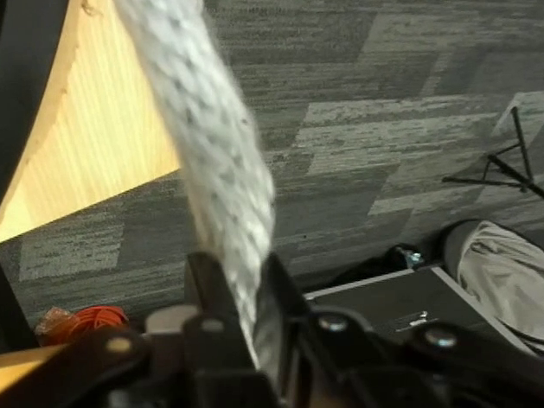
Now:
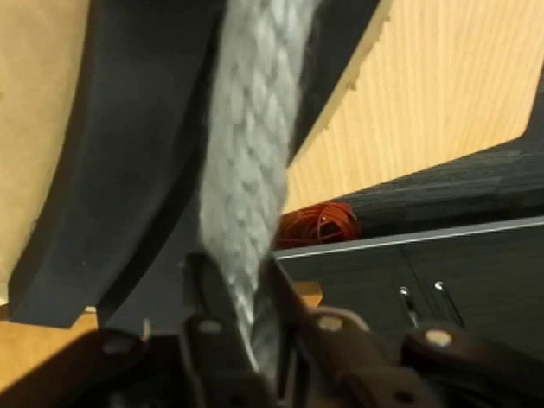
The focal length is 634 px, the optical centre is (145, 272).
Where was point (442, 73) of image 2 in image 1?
[132, 111]
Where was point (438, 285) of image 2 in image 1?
hidden
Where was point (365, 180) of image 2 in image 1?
[98, 195]
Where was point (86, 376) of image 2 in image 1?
on the gripper
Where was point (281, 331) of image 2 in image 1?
on the gripper
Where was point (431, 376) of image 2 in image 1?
on the gripper
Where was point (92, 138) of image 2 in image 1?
out of view
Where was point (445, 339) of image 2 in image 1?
on the gripper
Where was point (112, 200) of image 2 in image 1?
out of view
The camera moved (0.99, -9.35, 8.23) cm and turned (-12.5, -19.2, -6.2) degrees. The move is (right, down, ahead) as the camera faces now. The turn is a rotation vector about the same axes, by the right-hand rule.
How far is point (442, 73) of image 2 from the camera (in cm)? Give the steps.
In image 1: (132, 111)
Lens distortion: small
Without the rotation = (132, 111) rotated by (12.5, 19.2, 6.2) degrees = (390, -51)
Shift in y = -51 - 73 = -124 px
Pixels from centre = -51 - 272 = -323 px
Depth = (focal length * move down - pixels from centre * move ahead) / shift = (634 * (-9.35) - (-323) * 8.23) / (-124) = (-5927.9 - (-2658.29)) / (-124) = -3269.61 / (-124) = 26.4 cm
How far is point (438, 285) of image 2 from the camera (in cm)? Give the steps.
In image 1: hidden, so can't triangulate
Estimated depth ≈ 162.2 cm
